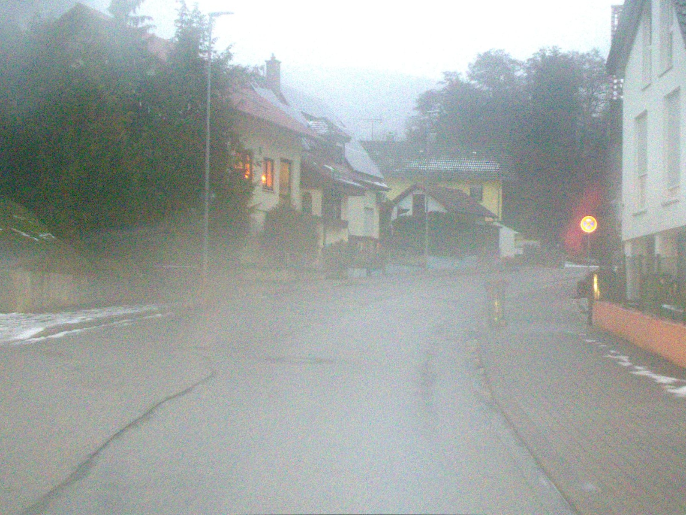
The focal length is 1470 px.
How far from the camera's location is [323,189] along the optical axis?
63.0 m

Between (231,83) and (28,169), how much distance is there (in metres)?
14.2

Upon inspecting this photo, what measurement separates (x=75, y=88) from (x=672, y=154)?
13.5 meters

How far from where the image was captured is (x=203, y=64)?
46063 mm

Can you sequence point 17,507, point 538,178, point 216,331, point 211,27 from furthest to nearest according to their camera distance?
1. point 538,178
2. point 211,27
3. point 216,331
4. point 17,507

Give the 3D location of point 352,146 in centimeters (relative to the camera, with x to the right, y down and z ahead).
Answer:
(45, -514, 6833)

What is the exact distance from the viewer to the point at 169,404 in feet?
44.2

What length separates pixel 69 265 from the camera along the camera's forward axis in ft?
94.6

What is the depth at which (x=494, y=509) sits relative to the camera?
28.2ft

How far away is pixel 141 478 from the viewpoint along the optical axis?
929 cm

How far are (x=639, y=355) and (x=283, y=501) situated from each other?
11591 mm

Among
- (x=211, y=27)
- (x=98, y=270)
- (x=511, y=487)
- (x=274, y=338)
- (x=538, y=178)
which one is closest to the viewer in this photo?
(x=511, y=487)

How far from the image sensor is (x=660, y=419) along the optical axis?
12341 millimetres

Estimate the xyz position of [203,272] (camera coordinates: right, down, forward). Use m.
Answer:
(-3.99, 0.44, 42.09)

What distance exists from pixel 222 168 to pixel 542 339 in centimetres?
2469

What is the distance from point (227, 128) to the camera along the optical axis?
4631cm

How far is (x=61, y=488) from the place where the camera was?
884 cm

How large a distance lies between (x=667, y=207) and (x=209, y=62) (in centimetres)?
1850

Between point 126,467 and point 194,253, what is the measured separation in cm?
3408

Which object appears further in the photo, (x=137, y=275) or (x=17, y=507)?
(x=137, y=275)

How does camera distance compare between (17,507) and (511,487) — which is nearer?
(17,507)

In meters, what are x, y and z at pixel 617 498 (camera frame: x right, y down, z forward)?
(1.63, 1.42, 8.73)

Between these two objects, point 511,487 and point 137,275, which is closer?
point 511,487
